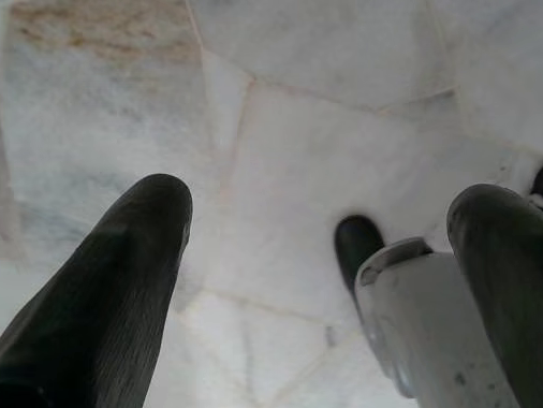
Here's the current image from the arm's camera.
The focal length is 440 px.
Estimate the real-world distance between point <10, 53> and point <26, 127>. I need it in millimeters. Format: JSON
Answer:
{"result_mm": 108}
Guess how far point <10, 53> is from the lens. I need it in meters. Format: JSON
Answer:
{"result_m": 0.641}
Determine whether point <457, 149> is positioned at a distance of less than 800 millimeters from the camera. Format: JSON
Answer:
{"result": true}
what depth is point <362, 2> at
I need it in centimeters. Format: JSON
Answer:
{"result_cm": 57.8}
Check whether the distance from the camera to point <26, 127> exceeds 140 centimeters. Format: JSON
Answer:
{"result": false}
